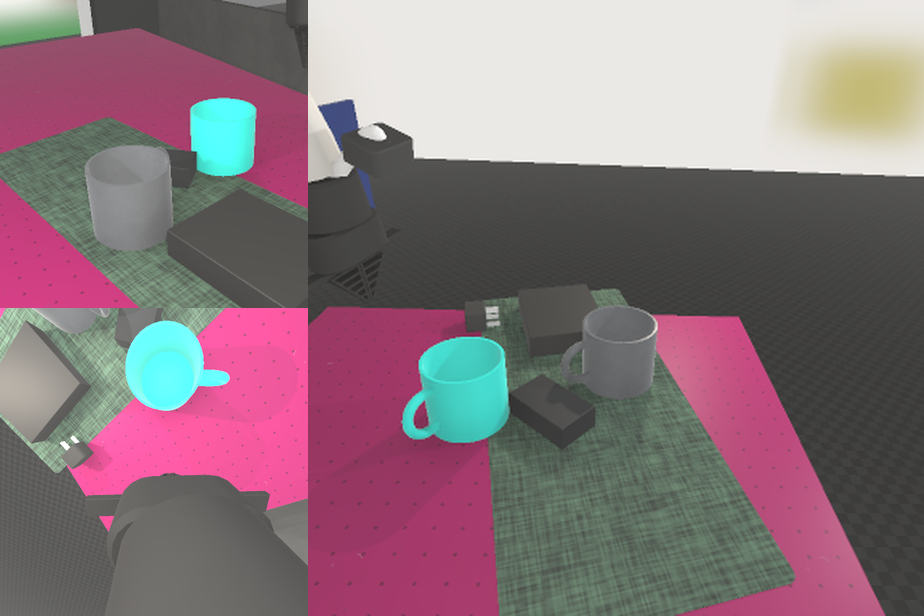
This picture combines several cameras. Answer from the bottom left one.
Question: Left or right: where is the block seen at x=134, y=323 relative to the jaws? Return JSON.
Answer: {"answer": "left"}

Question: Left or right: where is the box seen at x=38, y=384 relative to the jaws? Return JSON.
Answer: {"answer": "left"}

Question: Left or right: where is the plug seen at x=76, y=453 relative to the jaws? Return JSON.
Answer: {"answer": "left"}

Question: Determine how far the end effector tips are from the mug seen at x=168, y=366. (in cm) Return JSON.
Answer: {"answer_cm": 17.5}

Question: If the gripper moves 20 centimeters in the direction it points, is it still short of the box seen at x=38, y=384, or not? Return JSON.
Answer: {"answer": false}

